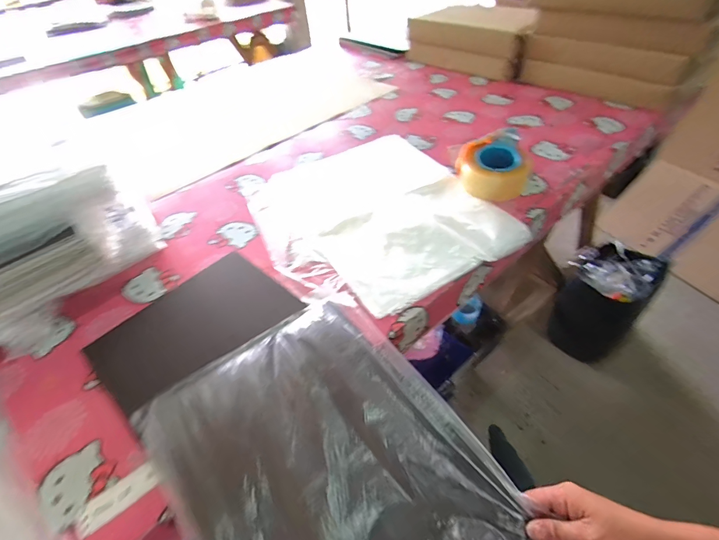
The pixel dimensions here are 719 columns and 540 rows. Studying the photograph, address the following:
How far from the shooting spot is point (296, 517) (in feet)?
1.088

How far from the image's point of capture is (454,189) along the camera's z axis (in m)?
0.674

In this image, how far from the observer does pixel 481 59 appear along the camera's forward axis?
1.101m

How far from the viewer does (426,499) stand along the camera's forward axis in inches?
13.35

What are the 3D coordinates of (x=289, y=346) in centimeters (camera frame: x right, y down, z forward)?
(-9.0, 9.8, 46.1)

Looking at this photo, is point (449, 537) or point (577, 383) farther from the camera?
point (577, 383)

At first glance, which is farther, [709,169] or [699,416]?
[709,169]

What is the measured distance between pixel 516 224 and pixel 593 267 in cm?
76.8

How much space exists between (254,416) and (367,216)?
37.9 centimetres

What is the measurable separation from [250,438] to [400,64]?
1280mm

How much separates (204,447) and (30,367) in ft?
1.037

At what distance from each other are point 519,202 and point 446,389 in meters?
0.668

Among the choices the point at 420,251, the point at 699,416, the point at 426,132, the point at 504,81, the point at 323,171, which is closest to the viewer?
the point at 420,251

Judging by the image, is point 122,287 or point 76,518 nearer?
point 76,518

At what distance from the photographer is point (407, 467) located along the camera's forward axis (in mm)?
353

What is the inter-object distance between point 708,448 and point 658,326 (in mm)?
451

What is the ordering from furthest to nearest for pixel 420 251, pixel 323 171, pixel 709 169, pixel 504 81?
pixel 709 169
pixel 504 81
pixel 323 171
pixel 420 251

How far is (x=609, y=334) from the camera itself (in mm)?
1260

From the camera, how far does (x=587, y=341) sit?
51.57 inches

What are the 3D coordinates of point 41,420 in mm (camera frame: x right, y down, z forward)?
(-394, 186, 444)

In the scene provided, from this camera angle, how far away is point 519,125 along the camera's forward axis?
0.863 metres

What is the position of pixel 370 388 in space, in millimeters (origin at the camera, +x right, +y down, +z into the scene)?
(13, 136, 412)

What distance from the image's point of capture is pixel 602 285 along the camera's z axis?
1157 millimetres
